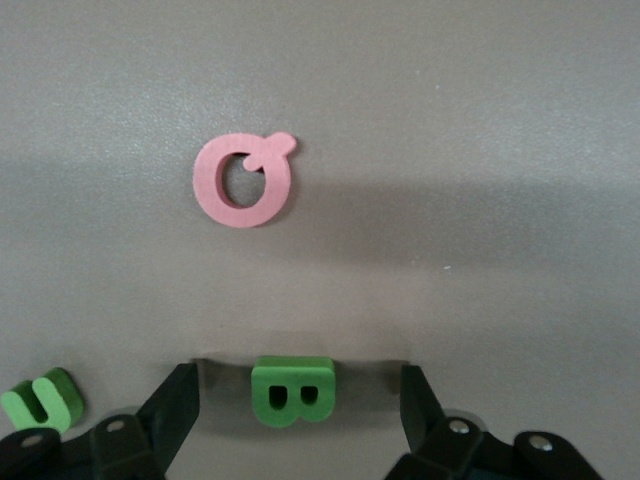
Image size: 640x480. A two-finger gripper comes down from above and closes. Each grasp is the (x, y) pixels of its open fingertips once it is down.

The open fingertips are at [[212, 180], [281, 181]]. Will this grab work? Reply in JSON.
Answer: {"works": false, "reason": "too_narrow"}

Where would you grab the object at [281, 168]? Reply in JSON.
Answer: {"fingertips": [[169, 181], [325, 180]]}

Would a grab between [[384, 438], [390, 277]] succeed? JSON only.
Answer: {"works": false, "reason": "misses"}

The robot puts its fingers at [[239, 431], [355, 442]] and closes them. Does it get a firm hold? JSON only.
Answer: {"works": false, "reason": "misses"}

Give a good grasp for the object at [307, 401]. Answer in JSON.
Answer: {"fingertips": [[294, 332], [297, 439]]}

